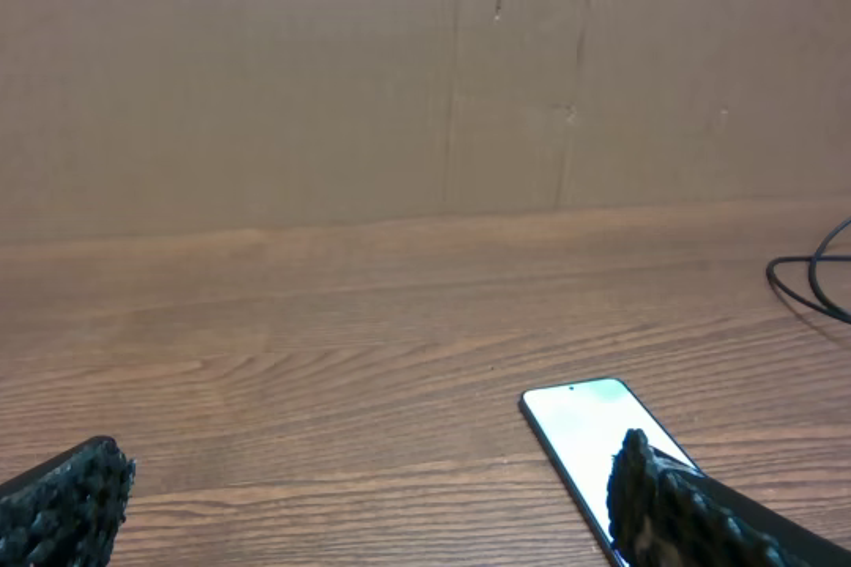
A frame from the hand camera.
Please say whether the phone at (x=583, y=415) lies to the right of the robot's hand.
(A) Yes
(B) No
A
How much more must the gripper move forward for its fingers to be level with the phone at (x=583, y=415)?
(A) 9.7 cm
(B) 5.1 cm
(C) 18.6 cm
C
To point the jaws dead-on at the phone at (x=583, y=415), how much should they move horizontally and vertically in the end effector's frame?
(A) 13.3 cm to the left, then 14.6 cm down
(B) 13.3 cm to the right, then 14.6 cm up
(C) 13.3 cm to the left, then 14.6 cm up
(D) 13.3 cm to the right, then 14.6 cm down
D
